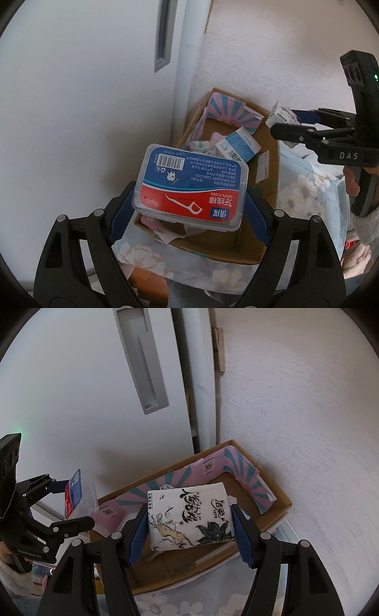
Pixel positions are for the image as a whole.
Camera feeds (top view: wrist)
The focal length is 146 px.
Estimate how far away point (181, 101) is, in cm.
34.5
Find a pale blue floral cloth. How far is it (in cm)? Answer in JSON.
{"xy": [308, 194], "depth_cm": 33.1}
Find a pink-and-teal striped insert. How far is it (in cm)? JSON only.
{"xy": [227, 112], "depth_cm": 36.5}
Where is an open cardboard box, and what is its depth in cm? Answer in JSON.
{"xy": [267, 166], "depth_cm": 27.7}
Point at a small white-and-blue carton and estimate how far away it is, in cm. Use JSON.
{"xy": [237, 147], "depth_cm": 32.2}
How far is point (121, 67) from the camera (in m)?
0.146
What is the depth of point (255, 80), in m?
0.268
